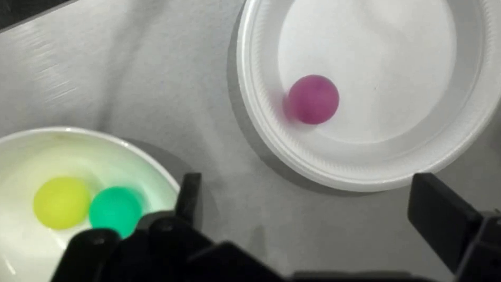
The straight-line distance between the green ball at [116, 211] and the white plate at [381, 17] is 10.2 inches.
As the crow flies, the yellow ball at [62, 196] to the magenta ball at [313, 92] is 8.0 inches.
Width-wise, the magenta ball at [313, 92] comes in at 1.5 inches.
